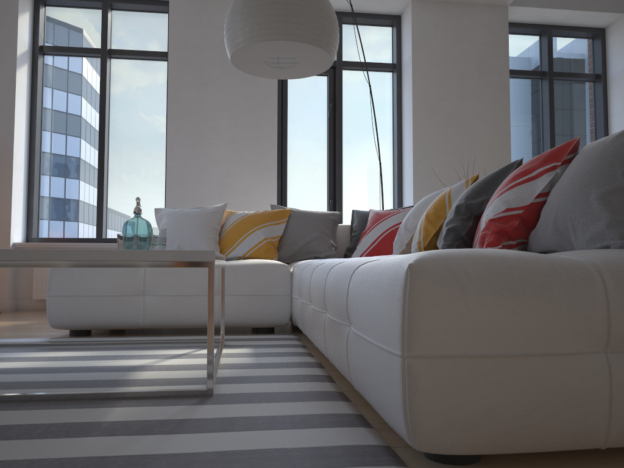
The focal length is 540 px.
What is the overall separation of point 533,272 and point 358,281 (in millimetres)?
460

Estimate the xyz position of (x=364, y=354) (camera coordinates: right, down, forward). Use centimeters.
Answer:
(12, 28, 126)

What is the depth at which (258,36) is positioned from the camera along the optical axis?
256cm

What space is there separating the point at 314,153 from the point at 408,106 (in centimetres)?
104

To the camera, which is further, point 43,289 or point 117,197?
point 117,197

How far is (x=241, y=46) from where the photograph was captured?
2.63 m

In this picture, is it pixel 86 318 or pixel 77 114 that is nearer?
pixel 86 318

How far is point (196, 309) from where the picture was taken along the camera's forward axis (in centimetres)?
304

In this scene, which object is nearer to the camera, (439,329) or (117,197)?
(439,329)

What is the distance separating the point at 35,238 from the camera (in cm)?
502

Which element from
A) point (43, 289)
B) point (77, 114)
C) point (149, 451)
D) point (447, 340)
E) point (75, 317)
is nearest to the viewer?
point (447, 340)

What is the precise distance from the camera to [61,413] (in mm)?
1416

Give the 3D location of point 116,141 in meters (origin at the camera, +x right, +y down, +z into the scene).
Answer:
(-1.92, -0.90, 5.29)

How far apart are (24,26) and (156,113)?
1.35 metres

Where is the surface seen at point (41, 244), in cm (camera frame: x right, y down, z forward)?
(-238, 9, 476)

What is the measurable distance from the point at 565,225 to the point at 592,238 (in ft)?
0.43

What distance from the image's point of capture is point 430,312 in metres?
1.00

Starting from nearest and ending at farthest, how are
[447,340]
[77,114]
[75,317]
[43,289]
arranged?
[447,340] < [75,317] < [43,289] < [77,114]

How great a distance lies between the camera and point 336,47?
9.05 feet

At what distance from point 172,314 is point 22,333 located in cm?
94

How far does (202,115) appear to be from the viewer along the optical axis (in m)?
4.94

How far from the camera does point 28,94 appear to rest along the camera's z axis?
16.5 ft

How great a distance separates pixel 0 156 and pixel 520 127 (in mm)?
5115
